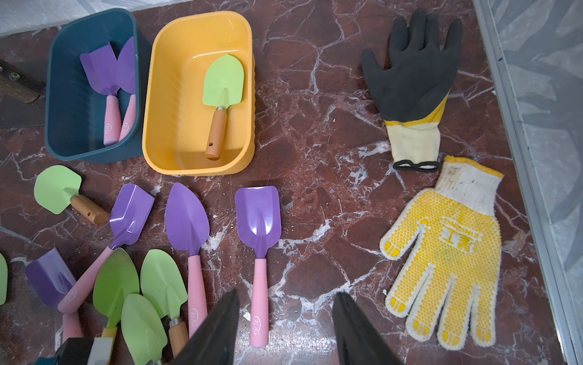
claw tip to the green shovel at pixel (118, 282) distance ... 37 centimeters.
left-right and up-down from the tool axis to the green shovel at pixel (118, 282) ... 27 centimeters left and 19 centimeters down.
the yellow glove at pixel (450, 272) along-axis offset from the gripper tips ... 14 centimeters.
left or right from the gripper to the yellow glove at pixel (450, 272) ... Right.
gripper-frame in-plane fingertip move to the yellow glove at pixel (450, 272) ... 22 centimeters right and 14 centimeters down.
